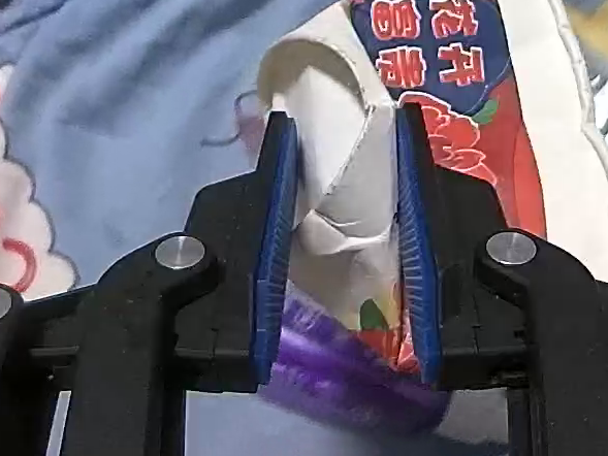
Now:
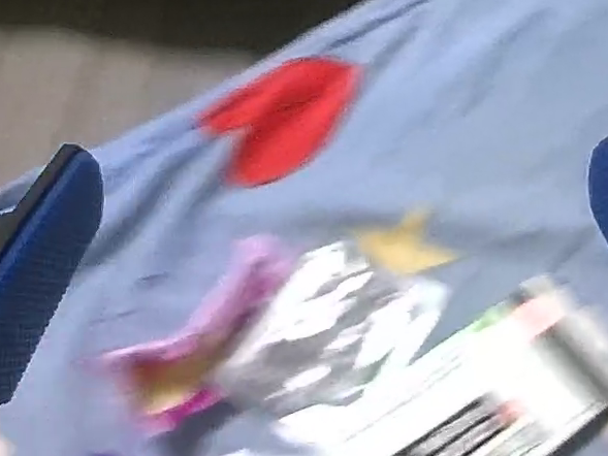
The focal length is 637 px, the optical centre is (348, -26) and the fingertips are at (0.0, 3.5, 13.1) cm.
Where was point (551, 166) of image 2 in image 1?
out of view
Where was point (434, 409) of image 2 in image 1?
out of view
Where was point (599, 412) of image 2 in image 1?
out of view
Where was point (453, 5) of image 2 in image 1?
out of view
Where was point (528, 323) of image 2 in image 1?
out of view
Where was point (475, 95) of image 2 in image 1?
out of view
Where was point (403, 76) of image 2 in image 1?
out of view
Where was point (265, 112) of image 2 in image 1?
out of view
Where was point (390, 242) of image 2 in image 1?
[590, 24]
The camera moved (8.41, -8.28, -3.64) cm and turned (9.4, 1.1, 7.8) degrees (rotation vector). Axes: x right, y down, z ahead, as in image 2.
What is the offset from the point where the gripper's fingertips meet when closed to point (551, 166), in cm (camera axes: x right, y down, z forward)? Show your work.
In image 1: out of view, so can't triangulate
Estimated depth ~ 30.6 cm
Right of the camera ~ 10.5 cm
Down from the camera ~ 9.9 cm
Offset = (right, down, depth) - fingertips = (10.5, 9.9, 30.6) - (0.0, 3.5, 13.1) = (10.5, 6.4, 17.5) cm
Between the fingers? no
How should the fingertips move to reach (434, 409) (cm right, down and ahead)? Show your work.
In image 1: out of view, so can't triangulate
Estimated depth ~ 21.9 cm
Right of the camera ~ 3.6 cm
Down from the camera ~ 18.2 cm
Offset = (right, down, depth) - fingertips = (3.6, 18.2, 21.9) - (0.0, 3.5, 13.1) = (3.6, 14.7, 8.8) cm
Between the fingers? no
